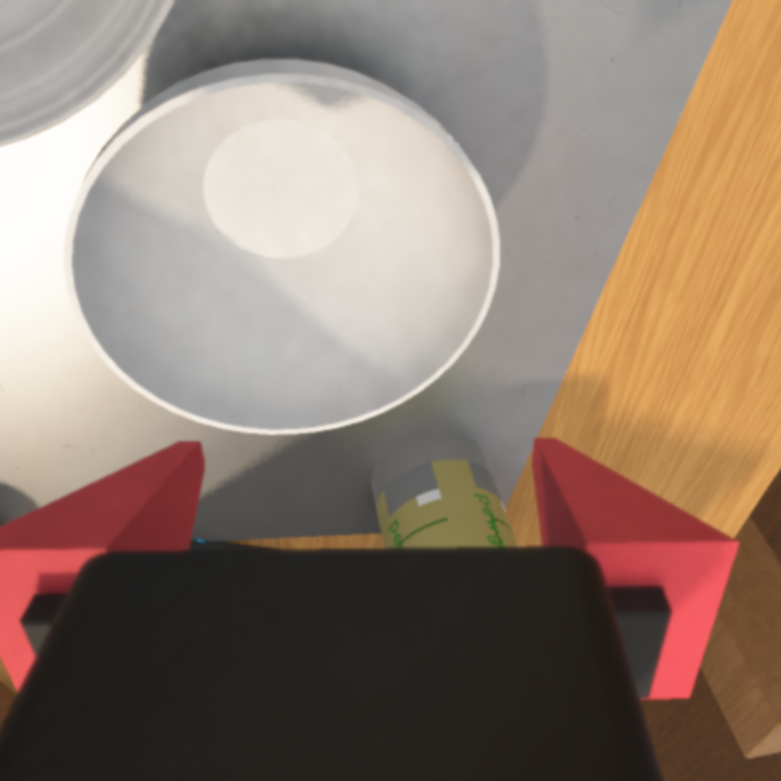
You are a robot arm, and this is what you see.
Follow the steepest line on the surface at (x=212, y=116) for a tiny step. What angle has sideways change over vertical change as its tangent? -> 45 deg
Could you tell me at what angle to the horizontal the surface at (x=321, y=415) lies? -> 85 deg
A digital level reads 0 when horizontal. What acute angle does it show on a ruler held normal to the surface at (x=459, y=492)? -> 0 deg
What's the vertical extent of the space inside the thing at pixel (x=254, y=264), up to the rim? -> 2 in
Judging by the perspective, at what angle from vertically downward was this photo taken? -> 45 deg
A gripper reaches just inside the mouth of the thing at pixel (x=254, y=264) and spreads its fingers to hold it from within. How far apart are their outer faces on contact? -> 4 in
